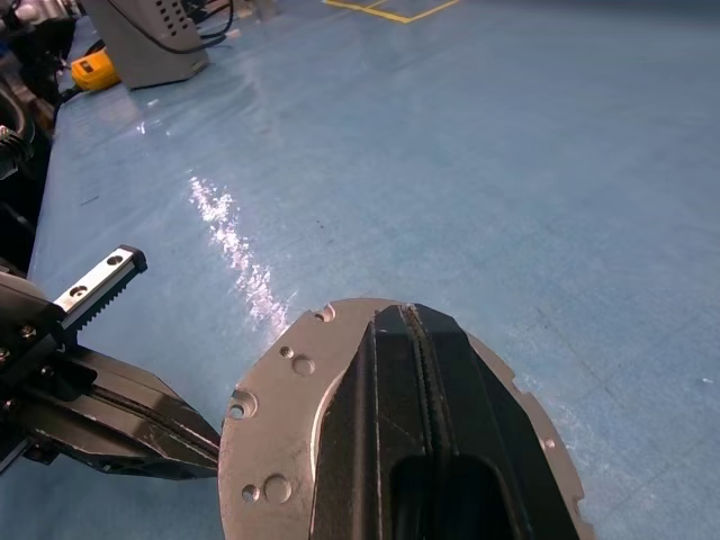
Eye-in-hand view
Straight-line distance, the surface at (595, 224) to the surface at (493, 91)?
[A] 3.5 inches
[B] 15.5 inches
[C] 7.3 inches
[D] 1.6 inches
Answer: [C]
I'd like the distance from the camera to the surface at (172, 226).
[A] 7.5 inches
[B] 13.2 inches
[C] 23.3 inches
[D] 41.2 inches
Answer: [B]
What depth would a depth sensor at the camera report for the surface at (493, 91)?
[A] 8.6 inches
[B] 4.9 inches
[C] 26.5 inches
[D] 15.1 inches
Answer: [D]
